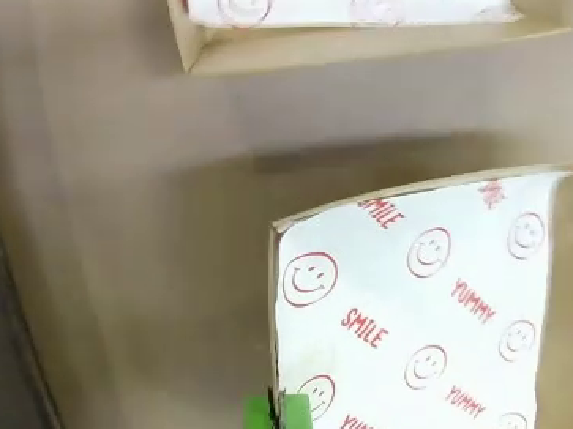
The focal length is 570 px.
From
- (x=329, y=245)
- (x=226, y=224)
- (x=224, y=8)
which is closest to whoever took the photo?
(x=329, y=245)

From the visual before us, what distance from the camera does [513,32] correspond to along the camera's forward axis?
183mm

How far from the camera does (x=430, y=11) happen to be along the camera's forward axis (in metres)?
0.20

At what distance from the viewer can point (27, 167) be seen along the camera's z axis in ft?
0.61

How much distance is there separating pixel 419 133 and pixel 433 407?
0.337ft

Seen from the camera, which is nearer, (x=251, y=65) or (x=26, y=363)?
(x=251, y=65)

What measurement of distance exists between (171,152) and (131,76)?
3.0cm

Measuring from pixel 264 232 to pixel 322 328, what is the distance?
0.177 ft

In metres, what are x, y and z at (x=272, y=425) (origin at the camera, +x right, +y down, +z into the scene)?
(-0.003, 0.048, 0.125)

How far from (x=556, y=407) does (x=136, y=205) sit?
187 mm

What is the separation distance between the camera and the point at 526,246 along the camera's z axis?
0.20 m

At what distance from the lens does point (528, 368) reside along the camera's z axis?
0.704ft

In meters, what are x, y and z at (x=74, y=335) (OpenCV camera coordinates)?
(-0.081, 0.046, 0.206)

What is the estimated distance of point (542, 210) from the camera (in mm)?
195

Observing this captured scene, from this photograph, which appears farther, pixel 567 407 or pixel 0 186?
pixel 567 407

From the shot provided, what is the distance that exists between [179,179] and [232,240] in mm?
30

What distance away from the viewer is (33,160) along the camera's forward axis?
18.7cm

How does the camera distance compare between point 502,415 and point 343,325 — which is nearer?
point 343,325

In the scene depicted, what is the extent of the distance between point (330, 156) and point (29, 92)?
11.0cm

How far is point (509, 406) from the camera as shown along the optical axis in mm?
215

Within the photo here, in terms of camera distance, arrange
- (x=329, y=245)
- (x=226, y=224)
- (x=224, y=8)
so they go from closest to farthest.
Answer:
(x=329, y=245)
(x=224, y=8)
(x=226, y=224)

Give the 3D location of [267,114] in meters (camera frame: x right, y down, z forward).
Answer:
(-0.007, -0.035, 0.199)

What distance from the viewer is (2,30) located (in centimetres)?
17.4
